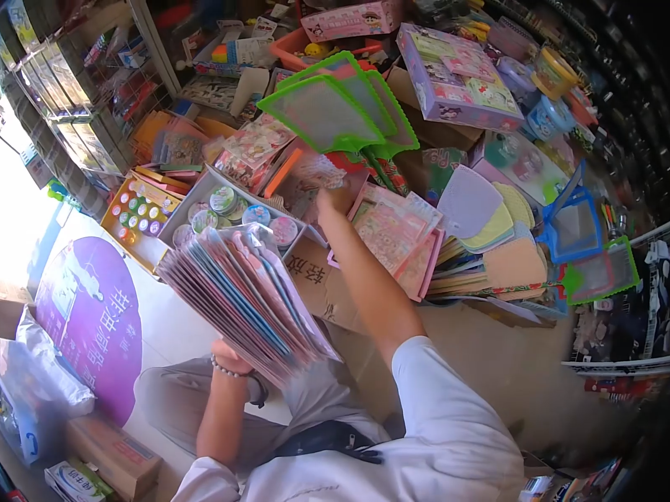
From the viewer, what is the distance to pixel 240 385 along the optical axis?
1.212 ft

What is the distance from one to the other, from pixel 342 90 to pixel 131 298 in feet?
3.446

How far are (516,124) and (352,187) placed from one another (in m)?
0.432

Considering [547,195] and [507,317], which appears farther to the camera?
[507,317]

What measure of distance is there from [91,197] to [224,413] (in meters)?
0.937

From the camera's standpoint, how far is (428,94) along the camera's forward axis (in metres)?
0.387

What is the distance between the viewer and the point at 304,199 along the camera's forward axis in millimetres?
631

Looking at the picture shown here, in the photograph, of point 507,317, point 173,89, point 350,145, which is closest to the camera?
point 350,145

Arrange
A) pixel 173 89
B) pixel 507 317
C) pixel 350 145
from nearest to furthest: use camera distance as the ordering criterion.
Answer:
pixel 350 145 → pixel 173 89 → pixel 507 317

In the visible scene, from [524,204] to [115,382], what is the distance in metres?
1.591

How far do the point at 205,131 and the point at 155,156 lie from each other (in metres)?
0.180

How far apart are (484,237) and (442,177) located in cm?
19.4

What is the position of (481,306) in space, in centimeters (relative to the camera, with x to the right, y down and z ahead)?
(65.6, 24.6, 99.3)

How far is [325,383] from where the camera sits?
54.7 centimetres

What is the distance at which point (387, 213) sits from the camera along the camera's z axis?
0.638 meters

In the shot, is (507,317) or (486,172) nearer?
(486,172)

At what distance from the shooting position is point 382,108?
1.411 ft

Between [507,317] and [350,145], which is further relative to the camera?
[507,317]

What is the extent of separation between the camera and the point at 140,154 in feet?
1.973

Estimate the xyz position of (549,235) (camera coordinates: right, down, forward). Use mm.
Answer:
(544, -36, 479)

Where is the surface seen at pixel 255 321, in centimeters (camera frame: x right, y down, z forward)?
(-8.9, 8.0, 27.4)

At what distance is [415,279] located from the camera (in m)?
0.625

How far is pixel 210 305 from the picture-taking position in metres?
0.251
